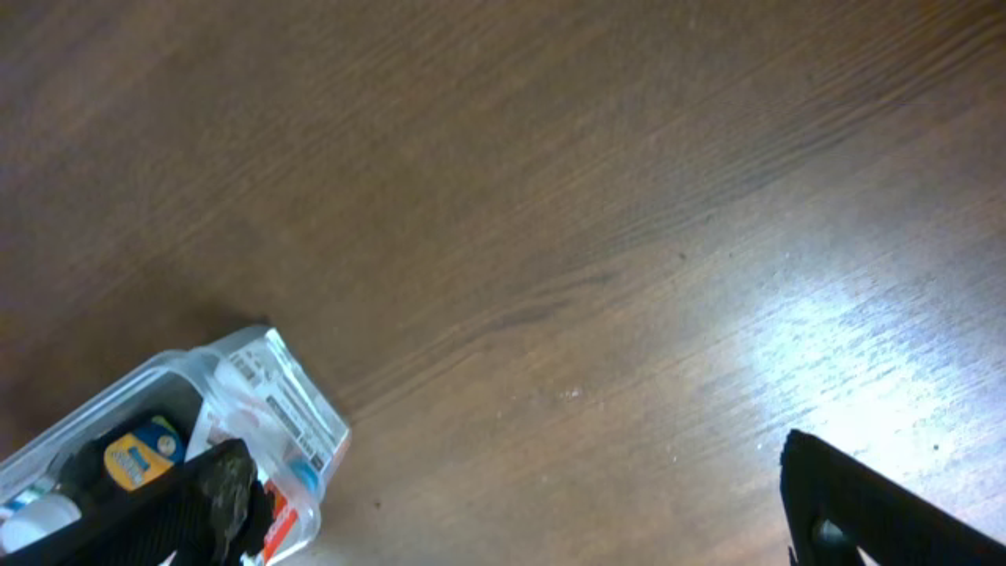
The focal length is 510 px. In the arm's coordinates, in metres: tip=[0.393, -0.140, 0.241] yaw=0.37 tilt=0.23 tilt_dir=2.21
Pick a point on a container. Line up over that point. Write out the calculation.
Container: at (231, 390)
Going straight down, the gripper lands at: (523, 257)
Offset right in the image ≈ -0.158 m
Offset up in the image ≈ -0.063 m
Image right, in the arm's axes = (cos(yaw), sin(yaw)) = (cos(0.37), sin(0.37)) = (0.932, 0.362)
Image up, in the arm's axes = (-sin(yaw), cos(yaw)) = (-0.362, 0.932)
Move = offset right × image right + offset up × image up = -0.158 × (0.932, 0.362) + (-0.063) × (-0.362, 0.932) = (-0.124, -0.116) m
Goal = tip + move = (0.393, -0.140) + (-0.124, -0.116) = (0.269, -0.256) m
Distance to move = √((-0.124)² + (-0.116)²) = 0.170 m
Lined up before moving (within 0.02 m)? 0.170 ≥ 0.02, so no
